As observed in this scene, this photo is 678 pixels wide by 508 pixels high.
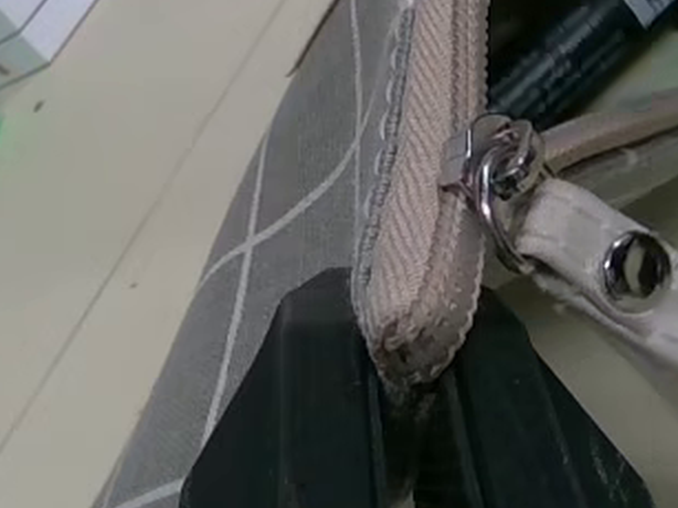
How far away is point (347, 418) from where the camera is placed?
0.224 ft

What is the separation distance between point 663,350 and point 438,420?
0.020 metres

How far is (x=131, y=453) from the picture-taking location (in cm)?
16.0

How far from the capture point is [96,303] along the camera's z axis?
0.306m

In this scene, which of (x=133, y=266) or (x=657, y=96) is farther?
(x=133, y=266)

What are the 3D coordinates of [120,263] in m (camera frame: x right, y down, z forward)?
(-0.079, 0.003, 0.313)

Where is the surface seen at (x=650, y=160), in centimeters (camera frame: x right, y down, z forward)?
(4.2, -1.3, 12.0)

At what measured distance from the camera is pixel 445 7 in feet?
0.302

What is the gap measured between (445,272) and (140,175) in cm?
29.6

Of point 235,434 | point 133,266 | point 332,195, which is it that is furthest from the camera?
point 133,266

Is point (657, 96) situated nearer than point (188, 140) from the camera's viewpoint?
Yes

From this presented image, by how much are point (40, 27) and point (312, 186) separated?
468 millimetres

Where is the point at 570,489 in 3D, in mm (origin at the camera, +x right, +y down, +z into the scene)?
(17, 17, 65)

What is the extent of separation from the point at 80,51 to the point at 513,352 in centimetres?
49.6

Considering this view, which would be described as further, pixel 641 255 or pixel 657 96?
pixel 657 96

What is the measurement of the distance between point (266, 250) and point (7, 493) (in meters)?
0.167

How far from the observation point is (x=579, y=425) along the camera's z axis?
6.9 centimetres

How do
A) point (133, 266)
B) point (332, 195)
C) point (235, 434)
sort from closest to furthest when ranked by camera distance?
point (235, 434)
point (332, 195)
point (133, 266)

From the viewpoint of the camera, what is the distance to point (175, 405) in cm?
14.8

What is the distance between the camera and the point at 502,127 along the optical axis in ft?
0.260

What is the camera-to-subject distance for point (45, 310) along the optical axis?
32.7 cm

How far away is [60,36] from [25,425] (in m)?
0.340

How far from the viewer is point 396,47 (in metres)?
0.093
